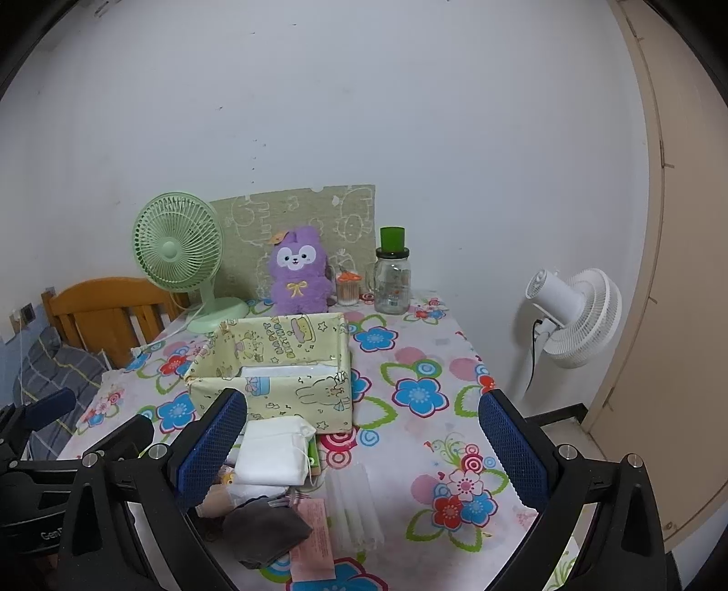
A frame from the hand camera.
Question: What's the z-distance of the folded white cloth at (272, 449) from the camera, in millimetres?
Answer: The folded white cloth at (272, 449) sits about 244 millimetres away.

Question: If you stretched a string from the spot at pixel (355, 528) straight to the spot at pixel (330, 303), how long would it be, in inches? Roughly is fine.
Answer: Around 21 inches, point to point.

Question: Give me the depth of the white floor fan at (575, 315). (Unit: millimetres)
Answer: Maybe 564 millimetres.

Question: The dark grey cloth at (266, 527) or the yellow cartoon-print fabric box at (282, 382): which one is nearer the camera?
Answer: It looks like the dark grey cloth is nearer.

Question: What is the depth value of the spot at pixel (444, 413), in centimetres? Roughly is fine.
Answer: The spot at pixel (444, 413) sits about 35 centimetres away.

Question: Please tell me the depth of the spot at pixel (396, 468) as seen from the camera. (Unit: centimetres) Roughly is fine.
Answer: 28 centimetres, roughly.

